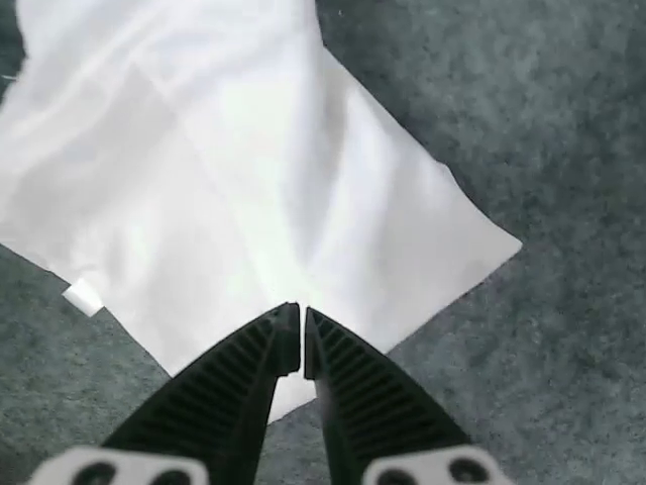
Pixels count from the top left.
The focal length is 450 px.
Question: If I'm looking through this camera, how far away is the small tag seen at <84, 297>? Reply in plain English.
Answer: Depth: 207 millimetres.

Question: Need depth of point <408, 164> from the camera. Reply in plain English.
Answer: Roughly 184 millimetres from the viewpoint.

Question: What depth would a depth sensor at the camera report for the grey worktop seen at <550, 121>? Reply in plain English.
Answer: Somewhere near 178 millimetres.

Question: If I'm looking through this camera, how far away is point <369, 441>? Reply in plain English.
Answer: 83 millimetres from the camera.

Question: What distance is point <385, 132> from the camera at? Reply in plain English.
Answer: Depth: 179 millimetres.

